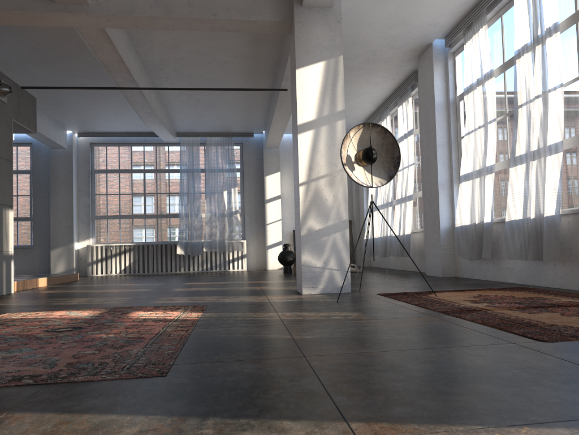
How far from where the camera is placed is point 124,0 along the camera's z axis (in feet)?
19.4

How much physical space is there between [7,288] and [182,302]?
12.8 feet

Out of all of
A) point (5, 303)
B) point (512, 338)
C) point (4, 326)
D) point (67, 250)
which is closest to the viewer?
point (512, 338)

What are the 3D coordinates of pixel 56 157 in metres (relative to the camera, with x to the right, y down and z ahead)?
(-6.95, -1.95, 13.70)

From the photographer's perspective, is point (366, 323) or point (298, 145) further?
point (298, 145)

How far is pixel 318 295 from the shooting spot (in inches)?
223

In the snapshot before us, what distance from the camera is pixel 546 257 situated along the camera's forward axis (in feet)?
18.0

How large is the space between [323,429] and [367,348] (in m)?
1.19

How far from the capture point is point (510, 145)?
680 centimetres

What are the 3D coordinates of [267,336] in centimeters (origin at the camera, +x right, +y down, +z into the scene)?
(-26, 66, 308)

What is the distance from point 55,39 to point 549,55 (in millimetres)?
7182

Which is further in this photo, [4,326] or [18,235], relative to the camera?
[18,235]

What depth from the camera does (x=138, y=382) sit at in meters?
2.06

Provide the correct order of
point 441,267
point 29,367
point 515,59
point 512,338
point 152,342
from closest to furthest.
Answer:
point 29,367 → point 512,338 → point 152,342 → point 515,59 → point 441,267

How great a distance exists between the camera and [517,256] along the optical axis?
6.06 metres

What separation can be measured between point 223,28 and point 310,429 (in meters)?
5.91

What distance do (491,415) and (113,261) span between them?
1365 cm

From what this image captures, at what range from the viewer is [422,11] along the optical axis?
737 centimetres

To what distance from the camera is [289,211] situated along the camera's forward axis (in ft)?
48.9

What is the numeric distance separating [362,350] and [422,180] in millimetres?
7624

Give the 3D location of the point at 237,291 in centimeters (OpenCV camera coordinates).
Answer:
(-97, 84, 669)

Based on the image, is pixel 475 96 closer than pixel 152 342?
No

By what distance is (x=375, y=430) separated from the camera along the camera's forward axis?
1.43 metres
